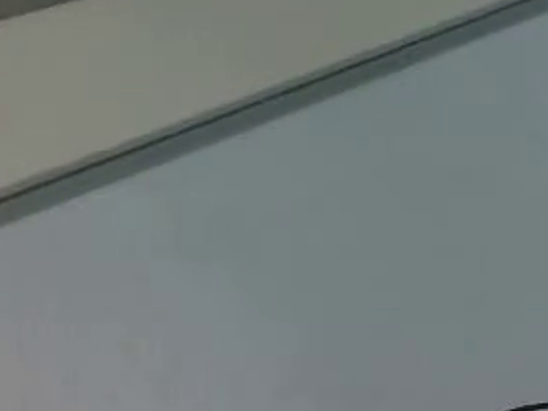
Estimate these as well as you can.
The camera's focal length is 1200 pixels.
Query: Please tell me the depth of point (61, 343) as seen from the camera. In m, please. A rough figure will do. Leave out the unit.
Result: 0.47
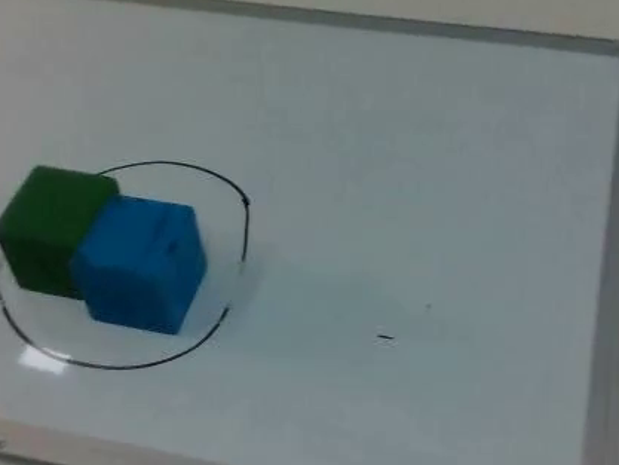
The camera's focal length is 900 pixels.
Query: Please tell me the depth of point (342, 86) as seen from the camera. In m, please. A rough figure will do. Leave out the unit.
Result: 0.62
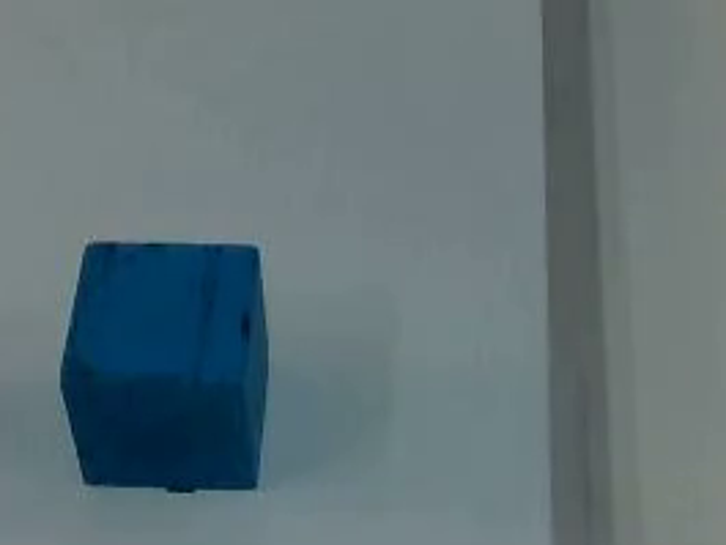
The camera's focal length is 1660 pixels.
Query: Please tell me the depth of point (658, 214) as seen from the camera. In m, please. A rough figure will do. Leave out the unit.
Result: 0.54
